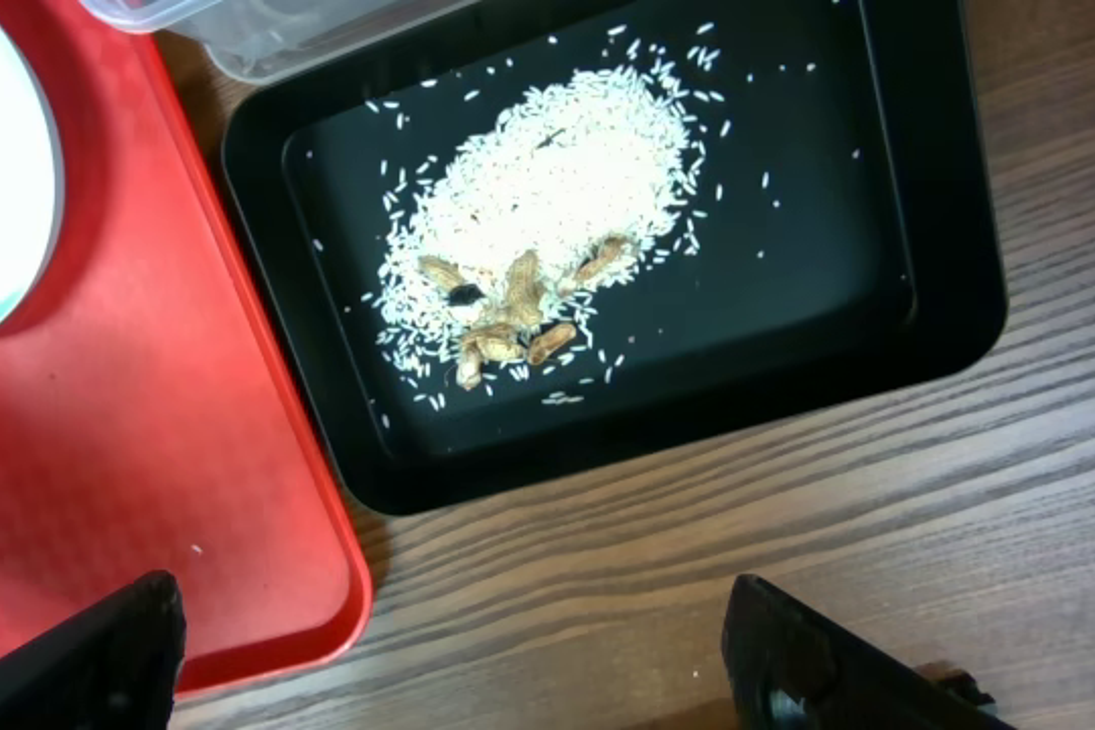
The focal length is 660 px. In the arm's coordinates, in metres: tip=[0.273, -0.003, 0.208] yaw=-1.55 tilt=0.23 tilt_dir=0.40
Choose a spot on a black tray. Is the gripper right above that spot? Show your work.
Black tray: pixel (775, 335)
Spot straight below the gripper: (495, 344)
Gap right in the image ≈ 0.123 m
Gap up in the image ≈ 0.006 m
Image right, in the arm's axes = (cos(yaw), sin(yaw)) = (cos(-1.55), sin(-1.55)) = (0.021, -1.000)
Image up, in the arm's axes = (-sin(yaw), cos(yaw)) = (1.000, 0.021)
Move = gap right × image right + gap up × image up = 0.123 × (0.021, -1.000) + 0.006 × (1.000, 0.021) = (0.009, -0.123) m
Target = tip + move = (0.273, -0.003) + (0.009, -0.123) = (0.282, -0.126) m
Distance to move = √(0.009² + (-0.123)²) = 0.123 m
Lined up (within 0.02 m)? 0.123 ≥ 0.02, so no
